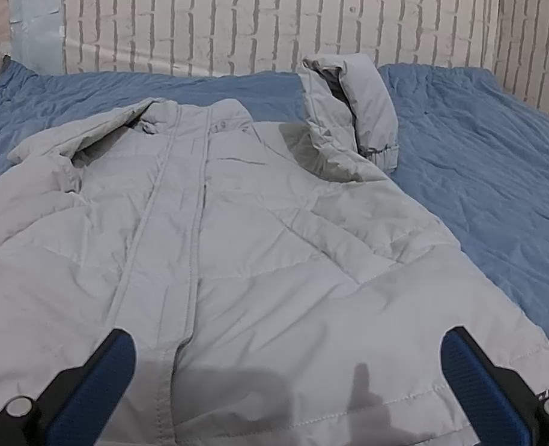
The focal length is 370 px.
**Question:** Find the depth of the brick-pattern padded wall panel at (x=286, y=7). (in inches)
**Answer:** In this image, the depth of the brick-pattern padded wall panel at (x=286, y=7) is roughly 49.6 in.

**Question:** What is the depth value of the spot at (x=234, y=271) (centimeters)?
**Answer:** The z-distance from the camera to the spot at (x=234, y=271) is 26.8 cm.

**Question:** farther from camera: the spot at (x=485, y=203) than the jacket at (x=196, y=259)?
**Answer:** Yes

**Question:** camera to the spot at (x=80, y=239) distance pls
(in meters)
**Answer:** Seen from the camera, the spot at (x=80, y=239) lies at a depth of 0.279 m.

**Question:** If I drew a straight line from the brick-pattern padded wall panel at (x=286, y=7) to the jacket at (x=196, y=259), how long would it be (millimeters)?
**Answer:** The distance of the brick-pattern padded wall panel at (x=286, y=7) from the jacket at (x=196, y=259) is about 1316 mm.

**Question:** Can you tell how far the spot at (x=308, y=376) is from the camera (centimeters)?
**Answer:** The range from the camera to the spot at (x=308, y=376) is 16.7 cm.

